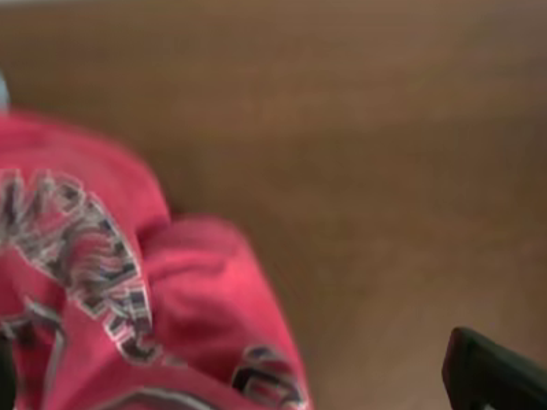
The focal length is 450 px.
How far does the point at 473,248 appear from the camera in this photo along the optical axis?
0.961 feet

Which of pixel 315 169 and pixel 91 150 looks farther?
pixel 315 169

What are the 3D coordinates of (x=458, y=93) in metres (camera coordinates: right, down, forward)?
(0.135, -0.082, 0.338)

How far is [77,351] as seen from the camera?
17.0cm

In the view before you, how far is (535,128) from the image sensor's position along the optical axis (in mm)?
332

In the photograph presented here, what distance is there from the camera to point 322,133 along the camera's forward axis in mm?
313

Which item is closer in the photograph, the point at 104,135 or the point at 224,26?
the point at 104,135

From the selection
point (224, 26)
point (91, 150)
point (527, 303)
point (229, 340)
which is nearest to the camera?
point (229, 340)

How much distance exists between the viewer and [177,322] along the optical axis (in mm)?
206

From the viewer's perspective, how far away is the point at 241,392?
15.9cm

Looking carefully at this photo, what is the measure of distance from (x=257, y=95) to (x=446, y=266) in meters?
0.170

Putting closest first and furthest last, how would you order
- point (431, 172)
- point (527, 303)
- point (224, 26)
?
point (527, 303) < point (431, 172) < point (224, 26)

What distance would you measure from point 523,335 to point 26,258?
0.910 ft

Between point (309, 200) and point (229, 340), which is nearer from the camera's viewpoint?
point (229, 340)

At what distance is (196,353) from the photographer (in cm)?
19.6

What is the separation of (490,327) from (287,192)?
14.4 cm

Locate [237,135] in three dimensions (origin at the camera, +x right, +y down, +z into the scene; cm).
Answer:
(-2.5, -4.8, 30.6)

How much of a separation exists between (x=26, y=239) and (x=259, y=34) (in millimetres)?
229

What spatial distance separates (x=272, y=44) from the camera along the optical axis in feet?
1.113

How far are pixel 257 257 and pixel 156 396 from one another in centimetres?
12.9

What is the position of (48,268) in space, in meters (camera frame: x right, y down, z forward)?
(-0.103, 0.029, 0.196)

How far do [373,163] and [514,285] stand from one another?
11.3cm

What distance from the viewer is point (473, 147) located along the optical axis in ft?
1.054
